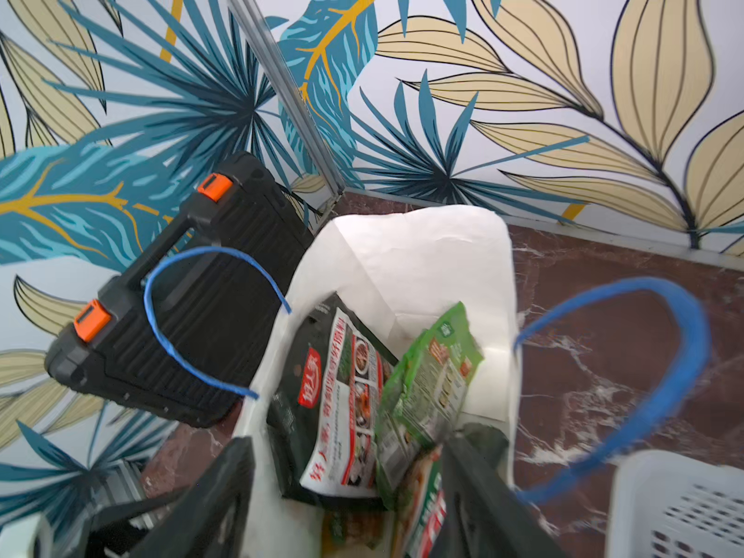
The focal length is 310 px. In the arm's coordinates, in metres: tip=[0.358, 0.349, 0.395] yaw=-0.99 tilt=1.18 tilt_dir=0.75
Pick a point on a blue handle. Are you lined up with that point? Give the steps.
Blue handle: at (540, 494)
Spot straight below the gripper: (466, 527)
Gap right in the picture ≈ 0.087 m
Gap up in the picture ≈ 0.027 m
Picture right, in the arm's axes = (cos(yaw), sin(yaw)) = (cos(-0.99), sin(-0.99)) = (0.549, -0.836)
Picture up, in the arm's axes = (-sin(yaw), cos(yaw)) = (0.836, 0.549)
Move = gap right × picture right + gap up × picture up = 0.087 × (0.549, -0.836) + 0.027 × (0.836, 0.549) = (0.070, -0.058) m
Goal = tip + move = (0.358, 0.349) + (0.070, -0.058) = (0.428, 0.291) m
Distance to move = √(0.070² + (-0.058)²) = 0.091 m
Lined up (within 0.02 m)? 0.091 ≥ 0.02, so no
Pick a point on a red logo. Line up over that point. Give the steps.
Red logo: at (311, 384)
Spot straight below the gripper: (466, 527)
Gap right in the picture ≈ -0.096 m
Gap up in the picture ≈ 0.088 m
Picture right, in the arm's axes = (cos(yaw), sin(yaw)) = (cos(-0.99), sin(-0.99)) = (0.549, -0.836)
Picture up, in the arm's axes = (-sin(yaw), cos(yaw)) = (0.836, 0.549)
Move = gap right × picture right + gap up × picture up = -0.096 × (0.549, -0.836) + 0.088 × (0.836, 0.549) = (0.021, 0.129) m
Goal = tip + move = (0.358, 0.349) + (0.021, 0.129) = (0.379, 0.478) m
Distance to move = √(0.021² + 0.129²) = 0.131 m
Lined up before moving (within 0.02 m)? 0.131 ≥ 0.02, so no
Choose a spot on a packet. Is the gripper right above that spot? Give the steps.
Packet: at (339, 363)
Spot straight below the gripper: (466, 527)
Gap right in the picture ≈ -0.085 m
Gap up in the picture ≈ 0.123 m
Picture right, in the arm's axes = (cos(yaw), sin(yaw)) = (cos(-0.99), sin(-0.99)) = (0.549, -0.836)
Picture up, in the arm's axes = (-sin(yaw), cos(yaw)) = (0.836, 0.549)
Move = gap right × picture right + gap up × picture up = -0.085 × (0.549, -0.836) + 0.123 × (0.836, 0.549) = (0.056, 0.139) m
Goal = tip + move = (0.358, 0.349) + (0.056, 0.139) = (0.414, 0.488) m
Distance to move = √(0.056² + 0.139²) = 0.150 m
Lined up (within 0.02 m)? 0.150 ≥ 0.02, so no
